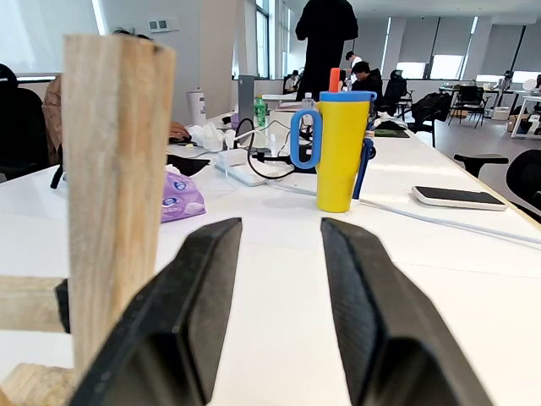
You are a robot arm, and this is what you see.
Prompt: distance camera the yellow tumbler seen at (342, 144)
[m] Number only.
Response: 0.40

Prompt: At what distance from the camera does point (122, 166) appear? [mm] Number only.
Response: 79

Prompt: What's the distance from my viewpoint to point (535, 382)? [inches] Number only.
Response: 7

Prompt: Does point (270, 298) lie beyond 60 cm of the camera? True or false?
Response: False

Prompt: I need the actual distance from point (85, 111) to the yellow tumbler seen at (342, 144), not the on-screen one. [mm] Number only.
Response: 374

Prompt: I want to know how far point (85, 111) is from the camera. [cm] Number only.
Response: 7

